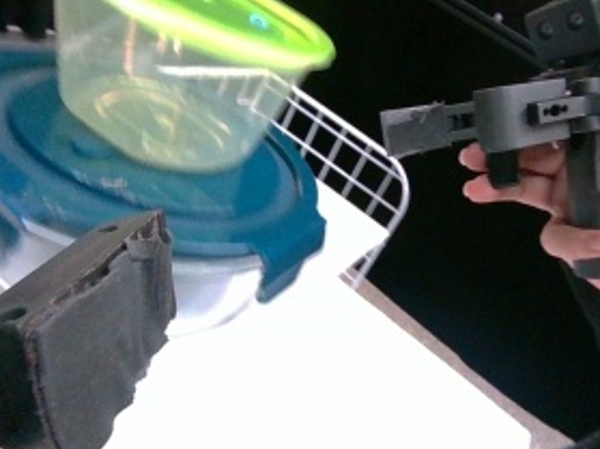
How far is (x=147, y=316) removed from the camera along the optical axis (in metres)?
0.09

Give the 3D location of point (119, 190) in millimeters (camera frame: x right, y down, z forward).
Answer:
(-62, -12, 171)

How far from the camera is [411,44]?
1127 millimetres

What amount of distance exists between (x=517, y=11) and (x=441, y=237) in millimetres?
589

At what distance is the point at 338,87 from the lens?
125.9 cm

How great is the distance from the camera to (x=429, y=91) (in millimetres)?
1145

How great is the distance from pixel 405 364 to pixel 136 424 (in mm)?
313

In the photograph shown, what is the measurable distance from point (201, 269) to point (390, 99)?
44.21 inches

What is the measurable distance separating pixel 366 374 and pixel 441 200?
798mm

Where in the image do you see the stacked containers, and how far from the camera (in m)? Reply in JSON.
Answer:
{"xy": [110, 170], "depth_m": 0.176}

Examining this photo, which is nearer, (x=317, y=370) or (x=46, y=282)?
(x=46, y=282)

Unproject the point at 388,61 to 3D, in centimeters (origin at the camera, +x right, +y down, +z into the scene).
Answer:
(22.8, -41.9, 117.1)

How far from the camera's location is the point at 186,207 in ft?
0.59

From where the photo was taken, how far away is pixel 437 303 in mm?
1343

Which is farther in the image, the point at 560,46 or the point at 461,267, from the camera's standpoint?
the point at 461,267

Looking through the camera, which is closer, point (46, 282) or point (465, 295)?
point (46, 282)

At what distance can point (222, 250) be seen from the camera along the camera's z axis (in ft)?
0.57

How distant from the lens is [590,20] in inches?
8.02
